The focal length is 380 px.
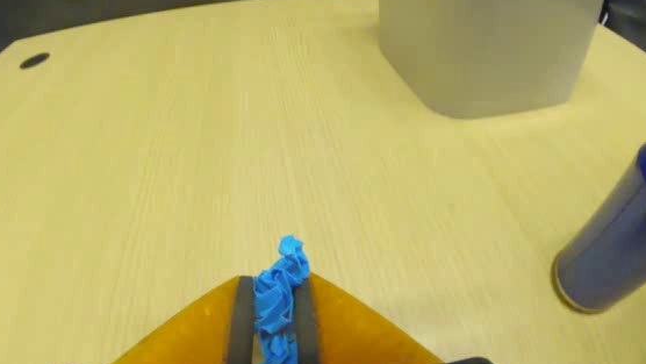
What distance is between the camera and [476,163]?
0.31 metres

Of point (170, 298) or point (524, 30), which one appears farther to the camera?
point (524, 30)

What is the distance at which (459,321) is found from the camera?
0.680ft

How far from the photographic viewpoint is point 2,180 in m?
0.27

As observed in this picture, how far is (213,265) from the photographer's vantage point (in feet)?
0.76

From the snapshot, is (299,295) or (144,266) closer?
(299,295)

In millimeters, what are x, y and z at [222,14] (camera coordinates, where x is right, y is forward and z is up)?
(-177, 592, 342)

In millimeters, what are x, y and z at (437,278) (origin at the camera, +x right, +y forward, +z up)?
(76, 230, -73)

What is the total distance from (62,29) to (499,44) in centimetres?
82.8

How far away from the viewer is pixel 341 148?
32.2cm

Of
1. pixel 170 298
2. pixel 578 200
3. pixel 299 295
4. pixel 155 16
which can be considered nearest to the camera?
pixel 299 295

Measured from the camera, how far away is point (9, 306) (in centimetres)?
18.5

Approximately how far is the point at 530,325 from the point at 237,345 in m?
0.20

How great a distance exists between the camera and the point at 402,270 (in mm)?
236

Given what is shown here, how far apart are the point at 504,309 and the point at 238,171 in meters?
0.23

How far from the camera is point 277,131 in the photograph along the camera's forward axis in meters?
0.34

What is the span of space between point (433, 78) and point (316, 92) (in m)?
0.13

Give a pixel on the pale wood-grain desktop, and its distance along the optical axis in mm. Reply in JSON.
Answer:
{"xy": [177, 157], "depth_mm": 309}

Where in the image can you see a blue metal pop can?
(634,222)
